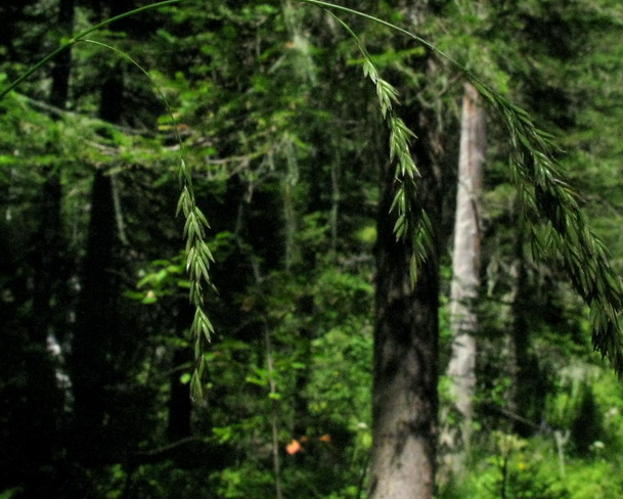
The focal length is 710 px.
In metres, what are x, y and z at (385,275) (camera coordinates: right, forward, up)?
(0.43, 4.21, -0.15)

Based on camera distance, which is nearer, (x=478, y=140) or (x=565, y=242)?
(x=565, y=242)

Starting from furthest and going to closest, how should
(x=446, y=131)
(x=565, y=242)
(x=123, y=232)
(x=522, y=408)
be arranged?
(x=522, y=408), (x=123, y=232), (x=446, y=131), (x=565, y=242)

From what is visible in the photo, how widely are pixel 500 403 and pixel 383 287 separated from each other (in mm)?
2392

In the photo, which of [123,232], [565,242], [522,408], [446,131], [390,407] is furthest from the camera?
[522,408]

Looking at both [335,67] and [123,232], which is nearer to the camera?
[335,67]

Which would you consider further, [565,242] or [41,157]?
[41,157]

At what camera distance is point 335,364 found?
7127mm

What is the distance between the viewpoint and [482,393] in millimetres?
5766

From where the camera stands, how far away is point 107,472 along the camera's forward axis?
321 inches

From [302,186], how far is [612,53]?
11448 millimetres

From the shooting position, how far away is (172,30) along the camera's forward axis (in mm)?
7144

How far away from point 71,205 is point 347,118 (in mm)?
14784

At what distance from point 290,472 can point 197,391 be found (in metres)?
7.13

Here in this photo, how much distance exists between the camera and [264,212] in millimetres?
9571

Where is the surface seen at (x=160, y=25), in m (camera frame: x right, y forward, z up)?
(-2.11, 9.71, 3.12)

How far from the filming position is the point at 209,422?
23.4 ft

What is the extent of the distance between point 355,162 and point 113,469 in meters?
4.67

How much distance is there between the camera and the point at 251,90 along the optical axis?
4.17m

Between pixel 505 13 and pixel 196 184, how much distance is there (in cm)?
221

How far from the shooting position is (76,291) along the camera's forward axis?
14549mm

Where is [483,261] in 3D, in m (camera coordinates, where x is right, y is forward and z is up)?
(3.47, 14.71, -0.24)

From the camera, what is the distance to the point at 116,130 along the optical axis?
471 cm
